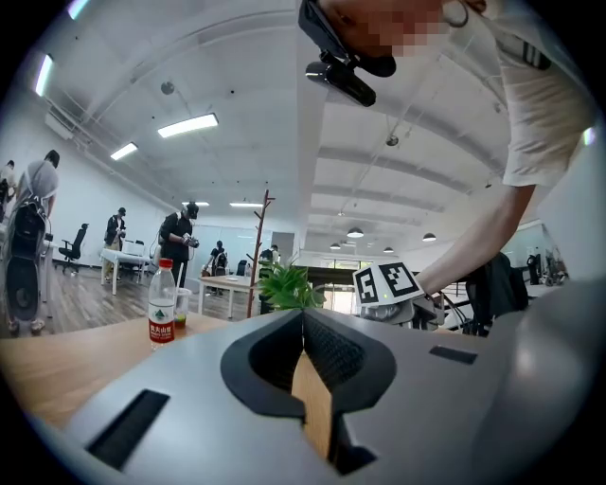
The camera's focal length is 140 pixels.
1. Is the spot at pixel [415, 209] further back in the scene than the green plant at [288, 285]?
Yes.
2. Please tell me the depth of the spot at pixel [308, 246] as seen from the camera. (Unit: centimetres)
698.4 cm.
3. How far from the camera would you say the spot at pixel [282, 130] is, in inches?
107.2 in.
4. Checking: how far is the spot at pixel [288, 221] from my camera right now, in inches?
236.4 in.
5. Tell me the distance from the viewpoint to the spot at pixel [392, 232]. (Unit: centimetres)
648.0 cm.
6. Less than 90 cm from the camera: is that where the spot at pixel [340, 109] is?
No.
